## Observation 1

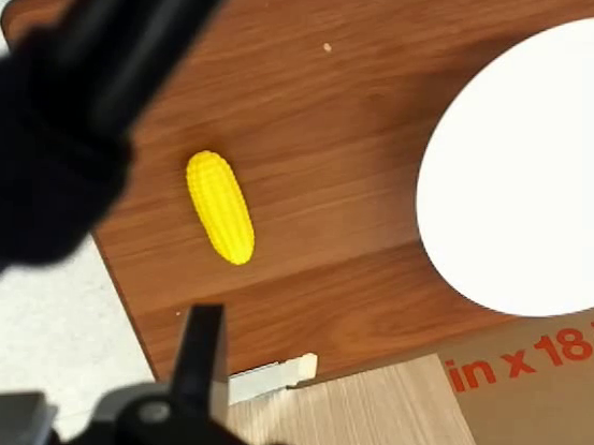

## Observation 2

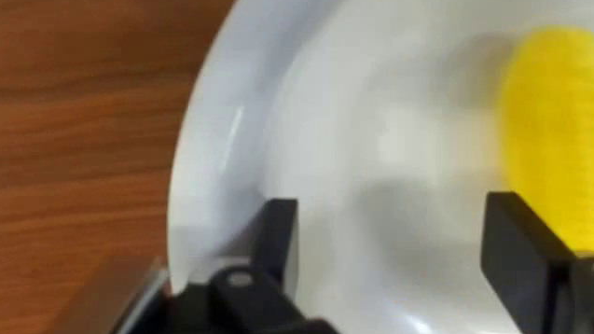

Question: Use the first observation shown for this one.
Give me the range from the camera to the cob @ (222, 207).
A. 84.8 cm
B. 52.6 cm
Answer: B.

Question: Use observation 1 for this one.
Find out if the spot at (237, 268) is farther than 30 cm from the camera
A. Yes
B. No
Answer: A.

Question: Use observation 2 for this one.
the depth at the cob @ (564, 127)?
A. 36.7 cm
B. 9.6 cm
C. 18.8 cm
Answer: C.

